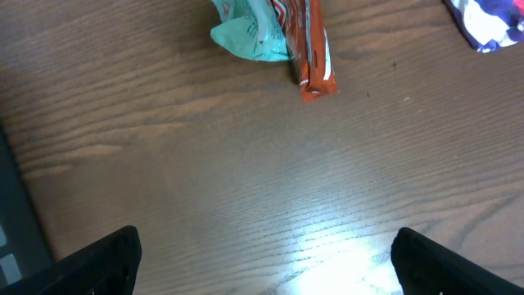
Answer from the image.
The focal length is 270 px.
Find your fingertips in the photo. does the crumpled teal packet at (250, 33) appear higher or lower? Higher.
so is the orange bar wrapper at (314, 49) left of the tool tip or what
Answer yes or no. No.
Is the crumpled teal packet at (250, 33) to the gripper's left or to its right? Left.
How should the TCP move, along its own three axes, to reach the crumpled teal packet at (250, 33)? 1.0 centimeters left / 6.0 centimeters up / 17.4 centimeters forward.
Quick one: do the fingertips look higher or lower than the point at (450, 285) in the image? Higher.
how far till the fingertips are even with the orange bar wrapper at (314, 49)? 17.2 centimeters.
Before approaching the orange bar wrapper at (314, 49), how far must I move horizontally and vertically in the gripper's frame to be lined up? 4.5 centimeters right / 4.8 centimeters up.
